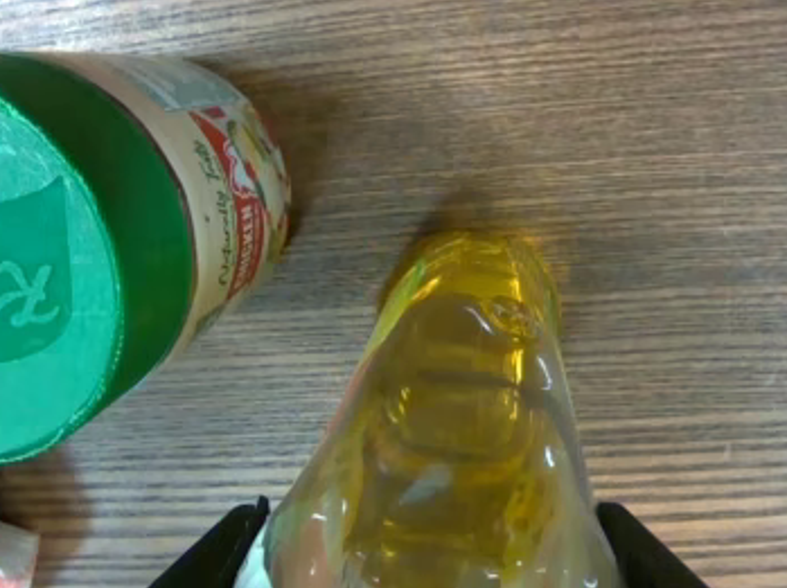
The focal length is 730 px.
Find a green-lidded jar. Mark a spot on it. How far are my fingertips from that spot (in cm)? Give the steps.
Where the fingertips would meet: pixel (426, 539), depth ≈ 9.5 cm
Green-lidded jar: pixel (12, 212), depth ≈ 10.7 cm
Ahead = object depth - fingertip depth = 10.7 - 9.5 = 1.2 cm
Right of the fingertips ≈ -6.1 cm
Down from the fingertips ≈ -4.3 cm
Distance = sqrt(ahead^2 + right^2 + down^2) = sqrt(1.2^2 + (-6.1)^2 + (-4.3)^2) = 7.6 cm
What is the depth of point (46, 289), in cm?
11.0
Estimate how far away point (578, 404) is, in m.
0.19
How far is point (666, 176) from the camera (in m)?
0.17
